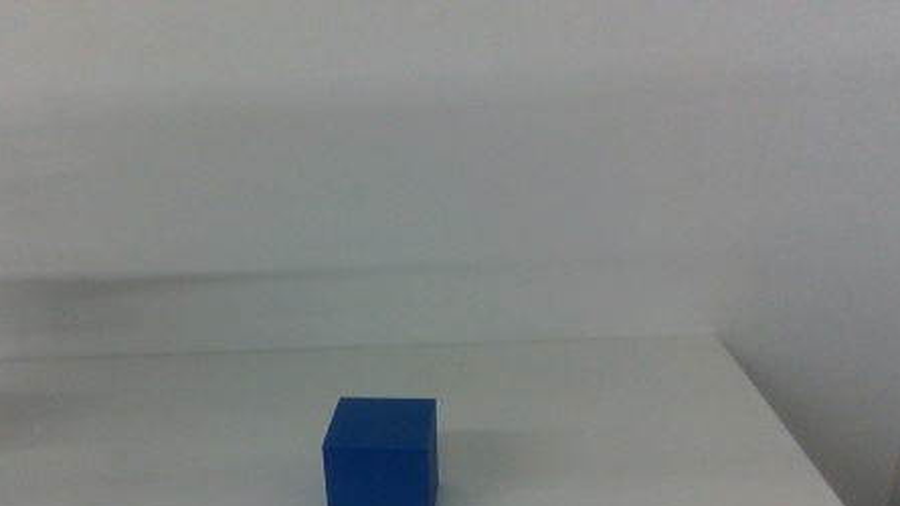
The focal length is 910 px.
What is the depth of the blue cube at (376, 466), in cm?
42.7
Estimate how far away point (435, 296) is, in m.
0.638
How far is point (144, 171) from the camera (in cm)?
60.8
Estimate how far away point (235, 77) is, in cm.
57.8
